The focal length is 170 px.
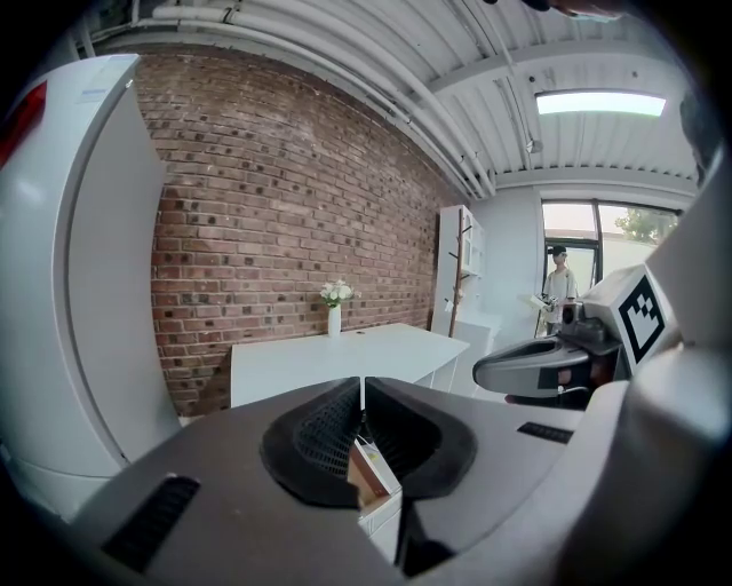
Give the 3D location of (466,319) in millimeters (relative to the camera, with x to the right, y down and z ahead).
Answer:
(1020, 244, 1558)

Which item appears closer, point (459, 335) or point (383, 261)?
point (383, 261)

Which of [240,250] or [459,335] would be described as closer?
[240,250]

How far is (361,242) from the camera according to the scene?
1.113 m

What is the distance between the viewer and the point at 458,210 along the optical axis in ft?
4.962

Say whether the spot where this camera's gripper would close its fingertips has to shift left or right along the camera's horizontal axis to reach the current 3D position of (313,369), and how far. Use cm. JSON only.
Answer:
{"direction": "left", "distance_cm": 19.5}

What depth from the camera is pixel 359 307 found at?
1.169m

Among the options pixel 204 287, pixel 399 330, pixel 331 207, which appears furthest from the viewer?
pixel 399 330

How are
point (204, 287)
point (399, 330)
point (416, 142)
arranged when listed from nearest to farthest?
point (204, 287)
point (399, 330)
point (416, 142)

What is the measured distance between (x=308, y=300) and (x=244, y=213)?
1.783ft

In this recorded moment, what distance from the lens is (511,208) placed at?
1.973 metres

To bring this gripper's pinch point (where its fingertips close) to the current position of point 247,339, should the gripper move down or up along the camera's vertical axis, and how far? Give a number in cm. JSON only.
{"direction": "down", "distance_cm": 16.1}

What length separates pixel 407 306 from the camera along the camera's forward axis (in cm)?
152.7

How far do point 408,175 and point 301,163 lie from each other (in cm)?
100.8

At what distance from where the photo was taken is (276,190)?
0.730 m

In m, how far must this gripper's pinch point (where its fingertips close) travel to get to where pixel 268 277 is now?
0.827

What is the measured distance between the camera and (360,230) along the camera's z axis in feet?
3.588

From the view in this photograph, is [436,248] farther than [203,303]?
Yes

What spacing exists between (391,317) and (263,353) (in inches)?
39.01

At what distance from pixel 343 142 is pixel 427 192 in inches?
40.11

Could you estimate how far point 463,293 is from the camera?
1.928 meters

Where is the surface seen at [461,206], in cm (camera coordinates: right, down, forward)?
(98.1, -88.9, 147.9)

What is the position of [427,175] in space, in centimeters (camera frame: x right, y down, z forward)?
(67.2, -126.1, 154.3)

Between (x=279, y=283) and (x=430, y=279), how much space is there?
146.8 cm

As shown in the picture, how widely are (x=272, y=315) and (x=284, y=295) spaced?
114 mm

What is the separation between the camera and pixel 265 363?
0.599 m

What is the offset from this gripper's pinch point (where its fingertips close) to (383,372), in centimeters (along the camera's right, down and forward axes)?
(7.2, 24.7, 52.5)
